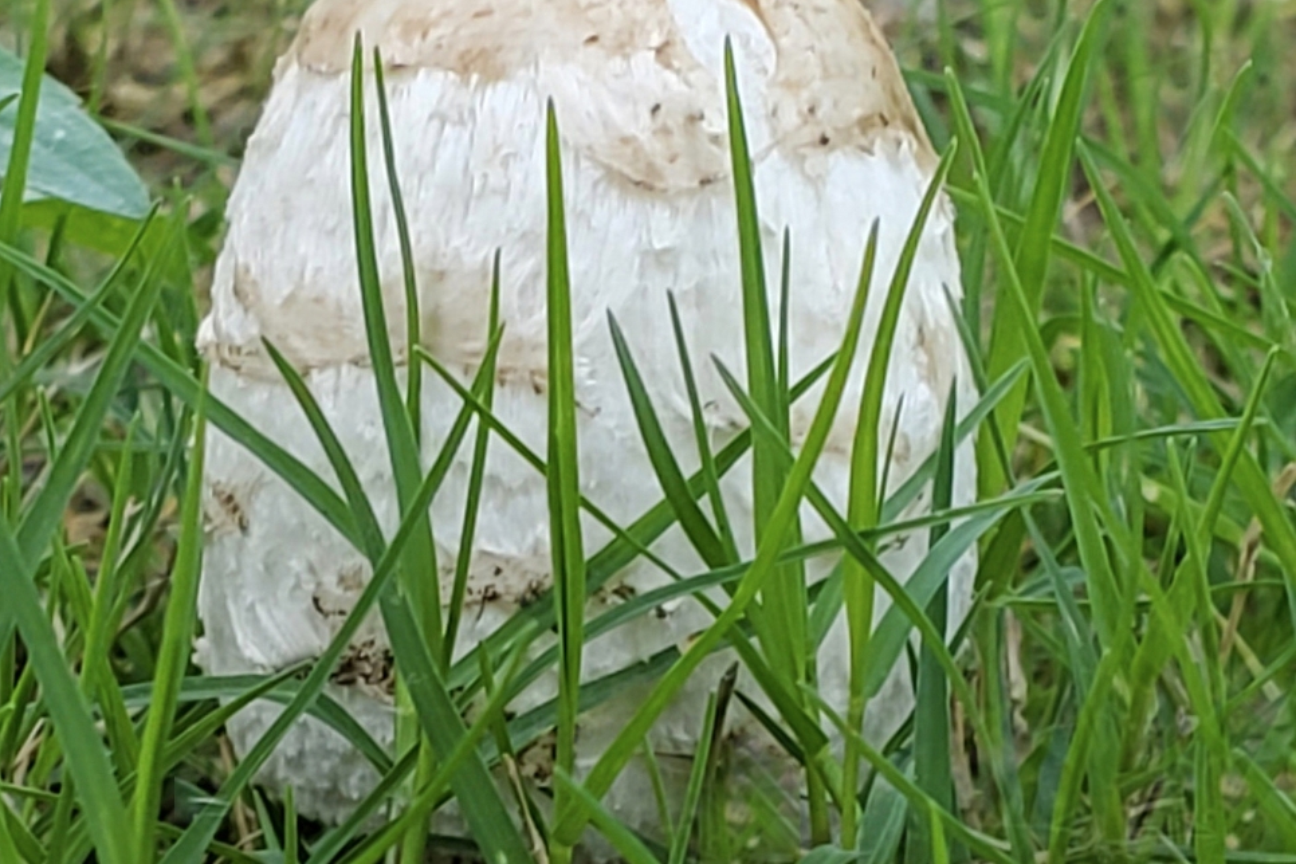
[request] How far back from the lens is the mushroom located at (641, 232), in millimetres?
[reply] 254
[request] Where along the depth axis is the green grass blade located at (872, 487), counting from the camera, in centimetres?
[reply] 24
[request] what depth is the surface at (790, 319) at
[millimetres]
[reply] 256
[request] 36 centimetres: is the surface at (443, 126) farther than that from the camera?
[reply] No.
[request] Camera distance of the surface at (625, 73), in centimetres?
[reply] 26
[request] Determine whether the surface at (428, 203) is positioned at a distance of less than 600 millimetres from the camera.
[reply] Yes.
